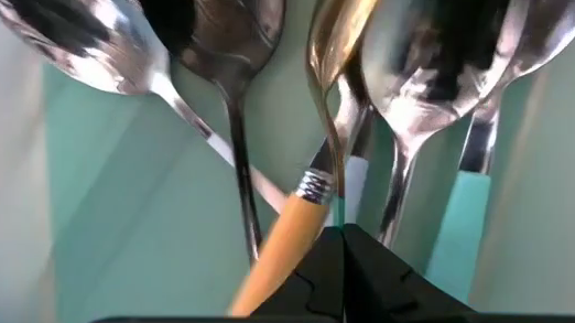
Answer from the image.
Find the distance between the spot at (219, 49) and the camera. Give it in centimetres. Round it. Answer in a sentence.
Relative to the camera, the spot at (219, 49) sits at a depth of 11 cm.
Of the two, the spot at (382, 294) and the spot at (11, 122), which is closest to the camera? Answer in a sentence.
Depth-wise, of the spot at (382, 294) and the spot at (11, 122), the nearer is the spot at (382, 294).
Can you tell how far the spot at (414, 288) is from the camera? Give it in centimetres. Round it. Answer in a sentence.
The distance from the camera to the spot at (414, 288) comes out to 6 cm.
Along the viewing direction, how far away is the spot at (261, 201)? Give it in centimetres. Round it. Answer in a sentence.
The camera depth at the spot at (261, 201) is 13 cm.
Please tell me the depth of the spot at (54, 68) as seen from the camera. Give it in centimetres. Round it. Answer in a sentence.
The depth of the spot at (54, 68) is 13 cm.
